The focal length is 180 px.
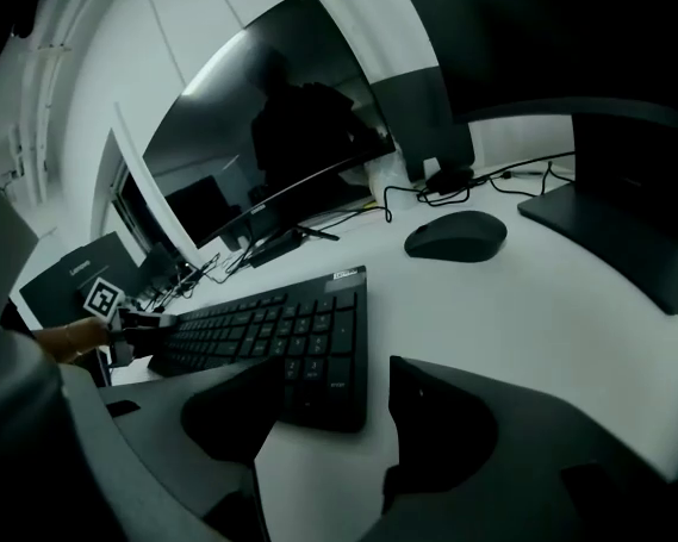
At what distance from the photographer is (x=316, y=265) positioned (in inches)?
11.02

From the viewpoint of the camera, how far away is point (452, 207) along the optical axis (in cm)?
24.4

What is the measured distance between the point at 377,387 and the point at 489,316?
0.092 meters

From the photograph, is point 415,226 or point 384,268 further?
point 415,226

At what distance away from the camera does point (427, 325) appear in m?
0.124

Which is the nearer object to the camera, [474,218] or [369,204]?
[474,218]

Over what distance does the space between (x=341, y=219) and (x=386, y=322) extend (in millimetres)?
295

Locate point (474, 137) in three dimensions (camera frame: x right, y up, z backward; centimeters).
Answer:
(33.1, 32.2, -31.8)

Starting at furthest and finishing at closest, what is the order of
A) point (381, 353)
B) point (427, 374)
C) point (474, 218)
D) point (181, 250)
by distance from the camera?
point (181, 250) → point (474, 218) → point (381, 353) → point (427, 374)

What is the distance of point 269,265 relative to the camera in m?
0.371

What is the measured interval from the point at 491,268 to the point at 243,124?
0.447 m

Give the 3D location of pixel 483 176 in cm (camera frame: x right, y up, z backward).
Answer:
(28.6, 18.5, -28.0)

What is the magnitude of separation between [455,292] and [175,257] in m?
1.138

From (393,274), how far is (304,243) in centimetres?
24.2

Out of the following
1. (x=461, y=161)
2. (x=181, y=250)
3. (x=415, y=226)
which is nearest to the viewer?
(x=415, y=226)

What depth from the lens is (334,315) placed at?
123 mm

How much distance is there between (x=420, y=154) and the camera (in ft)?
1.137

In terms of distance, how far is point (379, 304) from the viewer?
0.536 feet

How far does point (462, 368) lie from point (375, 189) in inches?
12.90

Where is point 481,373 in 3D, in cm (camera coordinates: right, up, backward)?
(8.4, -5.9, -8.1)

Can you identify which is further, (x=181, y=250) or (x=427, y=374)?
(x=181, y=250)

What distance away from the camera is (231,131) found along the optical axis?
0.277 meters

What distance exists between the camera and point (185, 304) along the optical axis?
0.455 m
